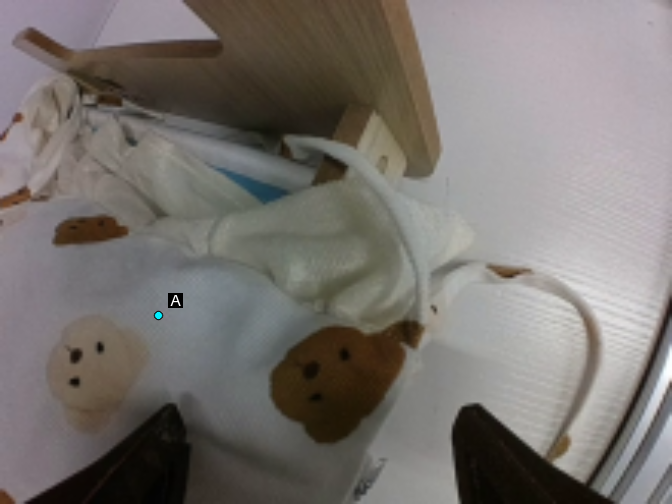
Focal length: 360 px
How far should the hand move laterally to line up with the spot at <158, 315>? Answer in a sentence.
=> The horizontal offset in the image from the tool tip to the spot at <158, 315> is 5.1 centimeters to the left.
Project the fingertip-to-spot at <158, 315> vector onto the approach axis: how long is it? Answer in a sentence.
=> The spot at <158, 315> lies ahead of the gripper tips, along the gripper axis, by 1.9 centimeters.
